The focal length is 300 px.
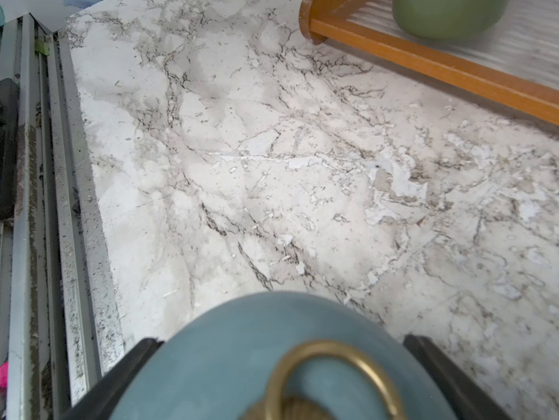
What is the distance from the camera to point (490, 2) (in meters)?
0.174

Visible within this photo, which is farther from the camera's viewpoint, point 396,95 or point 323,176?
point 396,95

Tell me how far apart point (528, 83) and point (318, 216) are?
0.443 ft

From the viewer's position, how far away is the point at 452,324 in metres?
0.136

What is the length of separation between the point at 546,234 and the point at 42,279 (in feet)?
0.939

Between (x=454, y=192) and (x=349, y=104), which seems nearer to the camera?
(x=454, y=192)

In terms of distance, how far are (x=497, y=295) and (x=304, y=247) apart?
0.293 feet

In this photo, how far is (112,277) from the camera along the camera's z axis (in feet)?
0.600

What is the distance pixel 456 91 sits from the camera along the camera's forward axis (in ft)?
0.655

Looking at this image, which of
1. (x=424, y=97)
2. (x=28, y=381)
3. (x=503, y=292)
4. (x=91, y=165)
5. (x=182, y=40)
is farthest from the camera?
(x=182, y=40)

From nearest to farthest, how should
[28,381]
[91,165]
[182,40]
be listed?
[28,381]
[91,165]
[182,40]

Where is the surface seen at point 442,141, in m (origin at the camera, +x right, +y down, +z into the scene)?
(0.099, -0.039, 0.183)

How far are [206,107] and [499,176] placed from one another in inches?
8.10

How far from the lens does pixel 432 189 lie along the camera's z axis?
169mm

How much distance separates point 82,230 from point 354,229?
0.187 m

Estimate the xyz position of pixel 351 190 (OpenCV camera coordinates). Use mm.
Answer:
(43, -11, 178)

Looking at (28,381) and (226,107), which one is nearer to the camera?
(28,381)

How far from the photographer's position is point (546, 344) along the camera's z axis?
4.99 inches

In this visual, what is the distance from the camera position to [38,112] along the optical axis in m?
0.295

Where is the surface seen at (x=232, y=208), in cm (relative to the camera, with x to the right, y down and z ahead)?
(-2.9, -0.2, 18.8)

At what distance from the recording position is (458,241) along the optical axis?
153 millimetres

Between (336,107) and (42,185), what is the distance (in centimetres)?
24.1

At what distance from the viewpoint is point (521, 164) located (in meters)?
0.166
